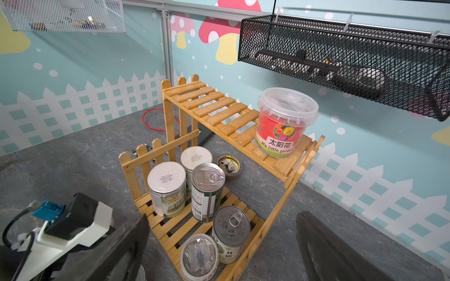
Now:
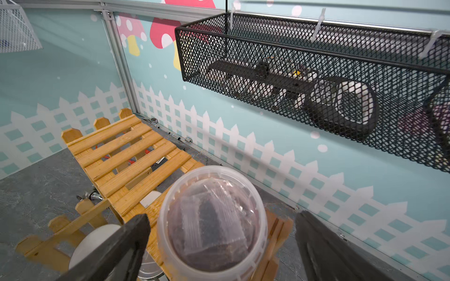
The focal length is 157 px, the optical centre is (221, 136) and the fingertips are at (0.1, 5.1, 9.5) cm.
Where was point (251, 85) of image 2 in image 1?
[291, 64]
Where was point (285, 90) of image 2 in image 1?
[318, 69]
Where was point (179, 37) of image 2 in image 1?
[243, 26]
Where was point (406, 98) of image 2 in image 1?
[412, 83]
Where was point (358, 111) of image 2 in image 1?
[373, 83]
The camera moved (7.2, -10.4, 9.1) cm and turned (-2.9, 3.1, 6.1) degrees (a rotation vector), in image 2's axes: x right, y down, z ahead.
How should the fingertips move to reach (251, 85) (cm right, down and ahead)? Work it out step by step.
Match in image 1: (291, 64)
Lens distortion: small, but non-square pixels can throw off triangulation
Depth: about 26.5 cm
Right of the camera: about 5.0 cm
Down from the camera: about -8.0 cm
Offset = (right, down, depth) - fingertips = (5.0, -8.0, 26.5) - (0.1, 5.1, 9.5) = (4.9, -13.1, 17.0) cm
Between the fingers? no
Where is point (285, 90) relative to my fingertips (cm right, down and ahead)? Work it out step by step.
Match in image 1: (318, 69)
Lens distortion: small, but non-square pixels can throw off triangulation
Depth: about 24.8 cm
Right of the camera: about 10.0 cm
Down from the camera: about -6.6 cm
Offset = (right, down, depth) - fingertips = (10.0, -6.6, 24.8) - (0.1, 5.1, 9.5) = (9.9, -11.7, 15.3) cm
Between the fingers? no
